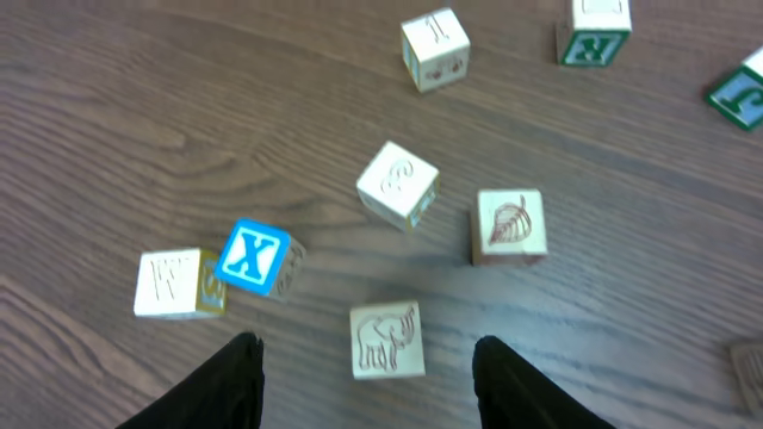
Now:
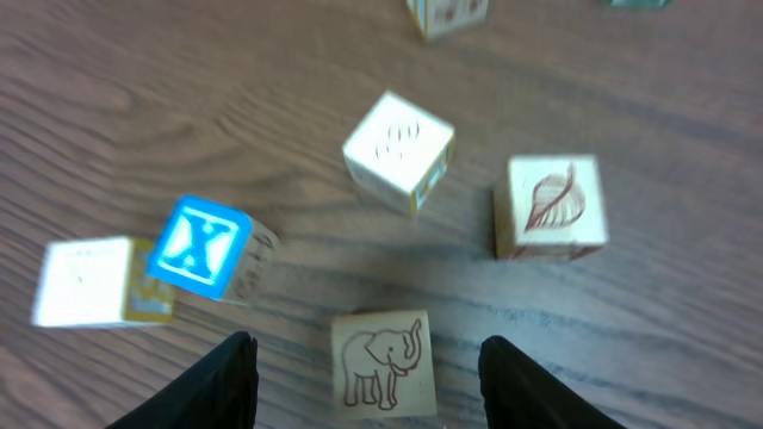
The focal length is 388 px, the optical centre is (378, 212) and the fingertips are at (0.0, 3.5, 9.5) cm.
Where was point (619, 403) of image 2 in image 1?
[562, 371]
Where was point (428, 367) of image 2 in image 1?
[419, 342]
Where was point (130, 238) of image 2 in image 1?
[200, 250]
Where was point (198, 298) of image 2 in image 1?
[245, 296]
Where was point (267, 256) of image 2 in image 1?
[298, 263]
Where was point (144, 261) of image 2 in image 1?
[209, 267]
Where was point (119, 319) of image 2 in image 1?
[193, 310]
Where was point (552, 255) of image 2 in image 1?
[512, 262]
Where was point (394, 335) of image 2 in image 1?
[394, 319]
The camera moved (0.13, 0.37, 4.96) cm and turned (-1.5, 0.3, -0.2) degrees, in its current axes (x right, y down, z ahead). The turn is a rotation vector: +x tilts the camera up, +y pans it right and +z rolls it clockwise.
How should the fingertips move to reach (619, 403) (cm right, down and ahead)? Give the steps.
Match in image 1: (562, 371)
Lens distortion: small
Corrected for the turn = (562, 371) rotated by (1.5, -0.3, 0.2) degrees = (557, 360)
Parallax in x = 557 − 619 = -62 px
Pixels from centre = 557 − 378 = 179 px
Depth = (focal length × move right − pixels from centre × move ahead) ÷ parallax = (388 × 0.13 − 179 × 4.96) ÷ (-62) = (50.44 − 887.84) ÷ (-62) = -837.4 ÷ (-62) = 13.5 cm
Right of the camera = (x − centre x) × depth ÷ focal length = (619 − 378) × 13.5 ÷ 388 = 8.4 cm
Down from the camera = (y − centre y) × depth ÷ focal length = (403 − 212) × 13.5 ÷ 388 = 6.6 cm
Offset = (right, down, depth) − fingertips = (8.4, 6.6, 13.5) − (0.0, 3.5, 9.5) = (8.4, 3.1, 4.0) cm
Is that point where the fingertips would close? no
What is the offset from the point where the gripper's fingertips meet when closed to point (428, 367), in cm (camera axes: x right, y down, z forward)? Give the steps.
Match in image 1: (419, 342)
Lens distortion: small
Corrected for the turn = (419, 342) rotated by (1.5, -0.3, 0.2) degrees = (416, 331)
Parallax in y = 331 − 367 = -36 px
Pixels from centre = 331 − 212 = 119 px
Depth = (focal length × move down − pixels from centre × move ahead) ÷ parallax = (388 × 0.37 − 119 × 4.96) ÷ (-36) = (143.56 − 590.24) ÷ (-36) = -446.68 ÷ (-36) = 12.4 cm
Right of the camera = (x − centre x) × depth ÷ focal length = (428 − 378) × 12.4 ÷ 388 = 1.6 cm
Down from the camera = (y − centre y) × depth ÷ focal length = (367 − 212) × 12.4 ÷ 388 = 5.0 cm
Offset = (right, down, depth) − fingertips = (1.6, 5.0, 12.4) − (0.0, 3.5, 9.5) = (1.6, 1.5, 2.9) cm
Is that point where the fingertips would close? no
